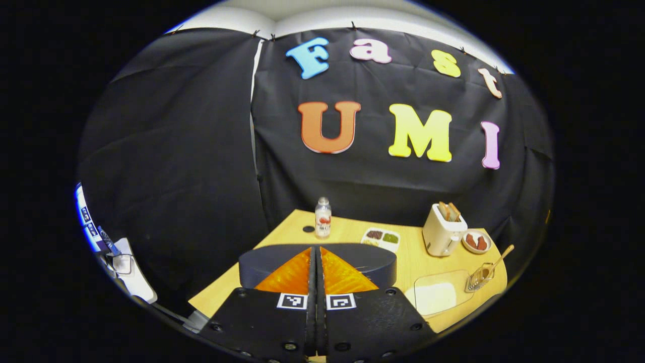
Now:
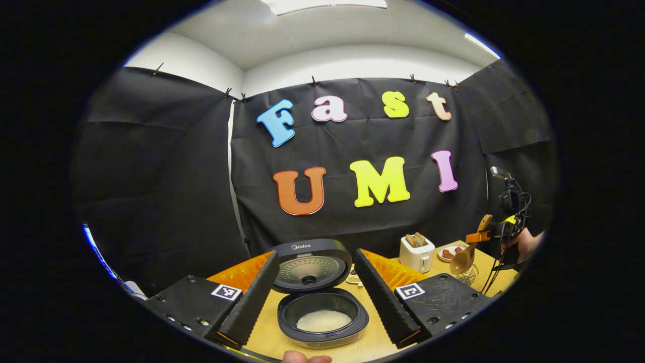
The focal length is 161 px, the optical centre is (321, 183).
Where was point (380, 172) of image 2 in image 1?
[423, 122]
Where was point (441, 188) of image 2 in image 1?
[484, 162]
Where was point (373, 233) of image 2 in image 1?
[402, 190]
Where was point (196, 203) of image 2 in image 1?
[206, 138]
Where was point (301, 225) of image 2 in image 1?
[322, 164]
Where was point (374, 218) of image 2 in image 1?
[406, 173]
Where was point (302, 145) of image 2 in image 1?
[336, 79]
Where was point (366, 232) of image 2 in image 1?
[395, 188]
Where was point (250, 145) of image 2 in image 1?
[275, 77]
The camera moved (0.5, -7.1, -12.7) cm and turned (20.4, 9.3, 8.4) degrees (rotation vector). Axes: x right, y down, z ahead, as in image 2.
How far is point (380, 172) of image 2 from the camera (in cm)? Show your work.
Same point in image 1: (423, 122)
Lens distortion: too large to triangulate
Estimated depth ≈ 91.9 cm
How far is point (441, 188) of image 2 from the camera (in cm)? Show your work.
Same point in image 1: (484, 162)
Lens distortion: too large to triangulate
Estimated depth ≈ 79.7 cm
